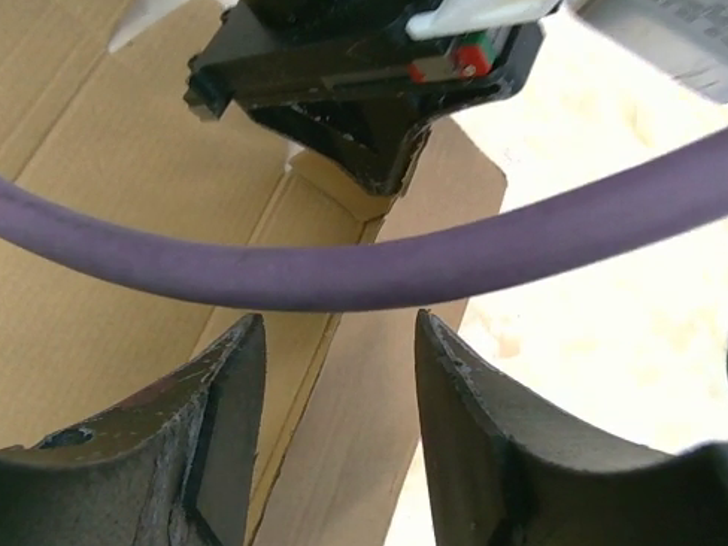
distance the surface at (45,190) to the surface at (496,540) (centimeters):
21.2
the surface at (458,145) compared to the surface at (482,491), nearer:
surface at (482,491)
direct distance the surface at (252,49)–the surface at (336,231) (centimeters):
14.2
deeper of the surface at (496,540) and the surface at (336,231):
surface at (336,231)
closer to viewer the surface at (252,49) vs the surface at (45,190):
surface at (252,49)
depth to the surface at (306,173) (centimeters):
27.8
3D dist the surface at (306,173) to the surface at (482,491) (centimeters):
21.7
